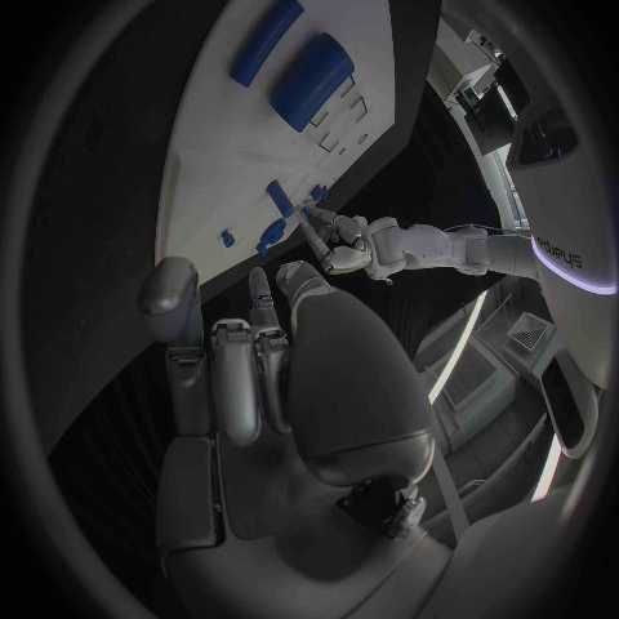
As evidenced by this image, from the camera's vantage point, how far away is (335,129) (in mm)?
155

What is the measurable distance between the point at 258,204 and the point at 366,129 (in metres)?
0.212

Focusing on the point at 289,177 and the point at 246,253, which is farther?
the point at 246,253

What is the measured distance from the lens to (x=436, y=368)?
2.363 m

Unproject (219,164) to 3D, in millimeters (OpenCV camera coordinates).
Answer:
(-63, -86, 102)

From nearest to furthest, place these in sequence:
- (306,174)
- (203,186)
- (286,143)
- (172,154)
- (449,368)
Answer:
(172,154) → (203,186) → (286,143) → (306,174) → (449,368)

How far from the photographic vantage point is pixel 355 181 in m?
0.500

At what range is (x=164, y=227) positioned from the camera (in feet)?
0.364

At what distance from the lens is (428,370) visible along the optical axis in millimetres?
2438

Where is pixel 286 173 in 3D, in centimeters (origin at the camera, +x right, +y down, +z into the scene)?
(-2.2, -13.2, 18.5)

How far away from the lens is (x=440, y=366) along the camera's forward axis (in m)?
2.341

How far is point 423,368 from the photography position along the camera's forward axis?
2.471m

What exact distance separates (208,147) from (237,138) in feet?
0.085

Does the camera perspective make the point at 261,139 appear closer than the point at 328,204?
Yes

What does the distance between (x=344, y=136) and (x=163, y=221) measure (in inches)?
9.58

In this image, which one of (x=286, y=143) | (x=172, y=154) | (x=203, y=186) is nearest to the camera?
(x=172, y=154)

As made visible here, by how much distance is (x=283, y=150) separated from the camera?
0.160 m

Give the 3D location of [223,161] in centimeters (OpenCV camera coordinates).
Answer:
(-6.1, -8.9, 10.4)

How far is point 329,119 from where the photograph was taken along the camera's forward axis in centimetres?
13.8

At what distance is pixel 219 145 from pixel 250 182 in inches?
2.02

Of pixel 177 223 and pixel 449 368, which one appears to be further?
pixel 449 368

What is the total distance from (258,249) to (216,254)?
128 mm
